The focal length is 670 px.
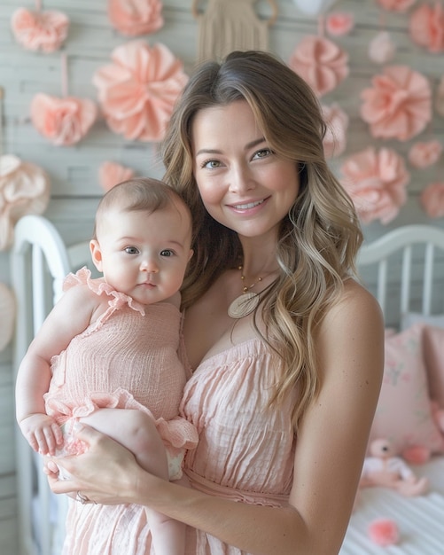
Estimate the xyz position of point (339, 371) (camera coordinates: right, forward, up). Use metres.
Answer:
(0.20, 1.13, -0.16)

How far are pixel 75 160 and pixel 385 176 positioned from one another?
3.74ft

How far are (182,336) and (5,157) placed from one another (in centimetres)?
97

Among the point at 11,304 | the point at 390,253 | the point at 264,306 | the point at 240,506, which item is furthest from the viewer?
the point at 390,253

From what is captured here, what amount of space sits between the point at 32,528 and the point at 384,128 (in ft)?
6.08

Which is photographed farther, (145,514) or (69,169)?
(69,169)

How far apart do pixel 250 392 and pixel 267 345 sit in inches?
3.6

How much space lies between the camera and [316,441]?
1.10 meters

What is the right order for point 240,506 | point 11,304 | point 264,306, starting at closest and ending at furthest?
point 240,506 < point 264,306 < point 11,304

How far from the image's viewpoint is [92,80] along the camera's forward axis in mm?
2055

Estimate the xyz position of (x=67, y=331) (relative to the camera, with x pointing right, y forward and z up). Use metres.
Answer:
(-0.27, 1.19, -0.09)

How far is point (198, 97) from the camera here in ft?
4.13

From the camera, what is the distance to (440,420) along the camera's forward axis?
233cm

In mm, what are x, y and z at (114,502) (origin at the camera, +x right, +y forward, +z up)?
(-173, 1081, -362)

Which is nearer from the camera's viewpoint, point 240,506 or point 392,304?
point 240,506

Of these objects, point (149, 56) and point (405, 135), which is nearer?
point (149, 56)

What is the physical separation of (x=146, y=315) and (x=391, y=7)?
1841mm

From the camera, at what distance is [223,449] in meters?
1.15

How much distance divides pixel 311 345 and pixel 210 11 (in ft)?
4.71

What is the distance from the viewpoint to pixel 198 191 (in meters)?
1.41

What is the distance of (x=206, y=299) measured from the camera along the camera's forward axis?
1.41 m

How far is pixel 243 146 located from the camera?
1.20 metres

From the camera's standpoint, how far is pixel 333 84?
2381 mm
